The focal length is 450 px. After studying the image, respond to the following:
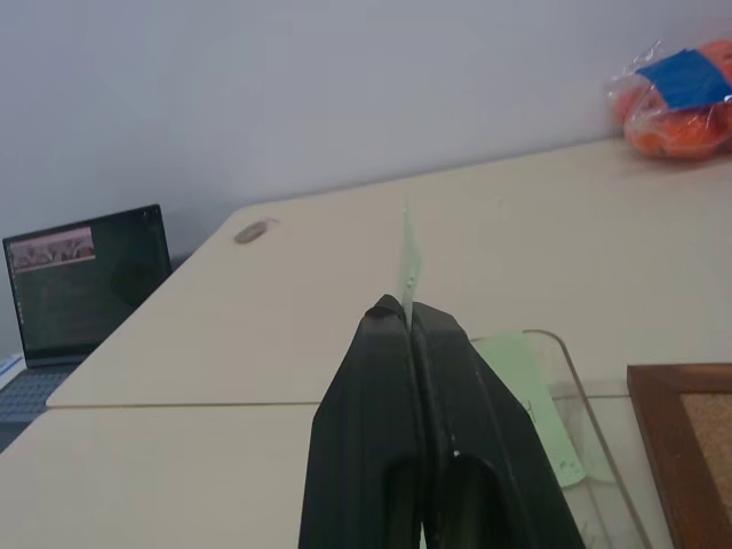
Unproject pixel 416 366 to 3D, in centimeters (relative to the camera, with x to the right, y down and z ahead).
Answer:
(0.8, 1.4, 7.3)

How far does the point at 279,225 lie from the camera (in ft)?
2.059

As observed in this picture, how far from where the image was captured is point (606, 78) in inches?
20.33

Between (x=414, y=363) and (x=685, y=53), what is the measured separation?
21.49 inches

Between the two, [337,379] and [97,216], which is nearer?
[337,379]

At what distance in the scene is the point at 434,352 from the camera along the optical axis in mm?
73

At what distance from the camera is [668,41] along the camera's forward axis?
19.12 inches

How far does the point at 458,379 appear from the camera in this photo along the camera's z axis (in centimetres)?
6.8

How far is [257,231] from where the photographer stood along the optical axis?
0.618 m

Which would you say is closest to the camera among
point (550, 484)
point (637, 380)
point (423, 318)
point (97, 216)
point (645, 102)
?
point (550, 484)

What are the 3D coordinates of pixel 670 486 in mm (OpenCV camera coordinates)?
(125, 86, 184)

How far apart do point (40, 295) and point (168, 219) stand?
0.256 meters

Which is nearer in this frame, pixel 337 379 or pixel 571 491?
pixel 337 379

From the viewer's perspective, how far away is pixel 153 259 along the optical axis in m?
0.698

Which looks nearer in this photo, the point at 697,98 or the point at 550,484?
the point at 550,484

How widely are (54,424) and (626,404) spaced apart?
0.417 m

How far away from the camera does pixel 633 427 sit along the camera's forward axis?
22.0 cm

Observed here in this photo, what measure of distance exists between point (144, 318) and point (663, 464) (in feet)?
1.596

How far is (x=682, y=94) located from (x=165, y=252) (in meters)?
0.683

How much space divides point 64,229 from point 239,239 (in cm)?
35.1

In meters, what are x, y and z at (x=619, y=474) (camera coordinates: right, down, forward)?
(0.113, 0.088, 0.201)

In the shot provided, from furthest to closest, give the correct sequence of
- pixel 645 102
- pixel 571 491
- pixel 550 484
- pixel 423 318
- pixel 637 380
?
pixel 645 102
pixel 637 380
pixel 571 491
pixel 423 318
pixel 550 484

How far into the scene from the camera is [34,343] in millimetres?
759
